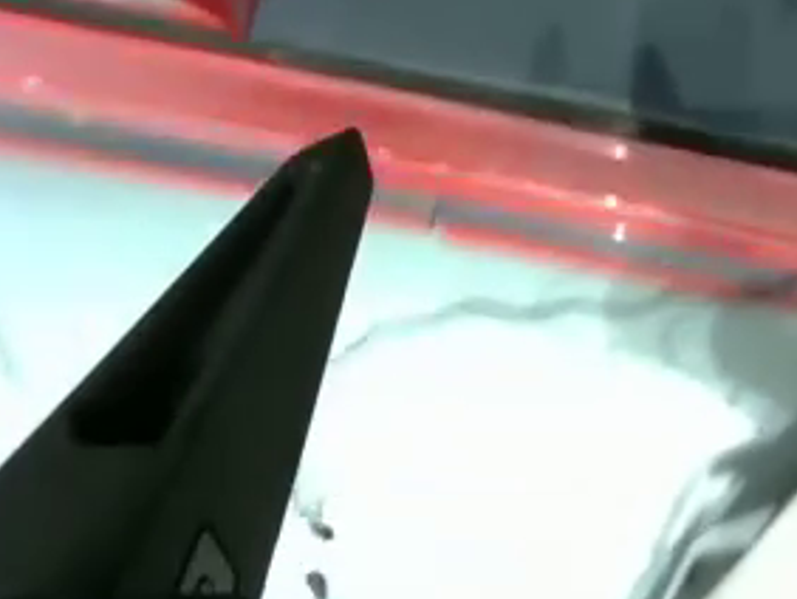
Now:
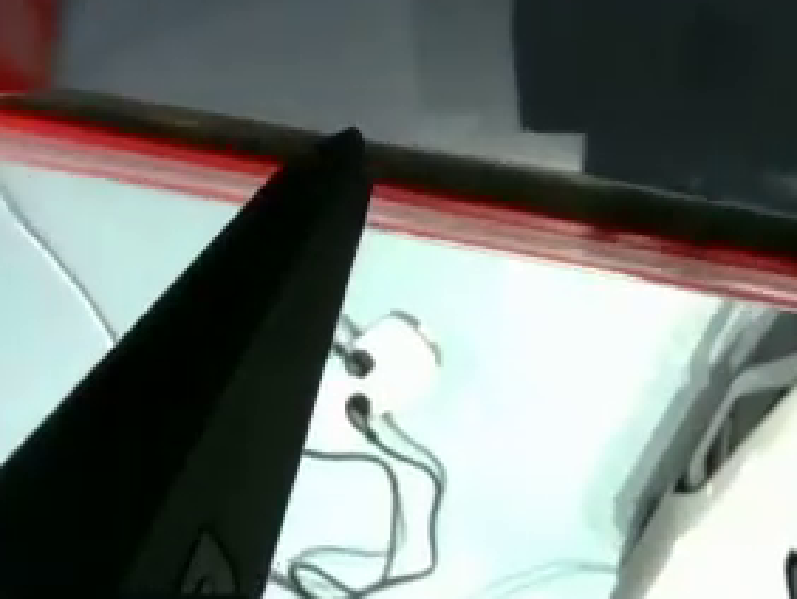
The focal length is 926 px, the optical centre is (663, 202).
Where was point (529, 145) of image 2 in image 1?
[546, 82]
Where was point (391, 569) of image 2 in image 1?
out of view
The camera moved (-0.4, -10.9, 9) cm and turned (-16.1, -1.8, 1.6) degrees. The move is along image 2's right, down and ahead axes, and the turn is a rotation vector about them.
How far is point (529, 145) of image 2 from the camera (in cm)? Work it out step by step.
Same point in image 1: (546, 82)
Lens distortion: small
Without the rotation = (546, 82) rotated by (16.1, 1.8, -1.6) degrees = (560, -196)
Disparity in y = -196 - 145 = -341 px
Pixels from centre = -196 - 202 = -398 px
Depth = (focal length * move down - pixels from centre * move ahead) / disparity = (926 * (-10.9) - (-398) * 9) / (-341) = (-10093.4 - (-3582)) / (-341) = -6511.4 / (-341) = 19.1 cm
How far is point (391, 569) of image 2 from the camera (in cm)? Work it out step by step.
Same point in image 1: out of view, so can't triangulate
Depth by eye ≈ 123.8 cm
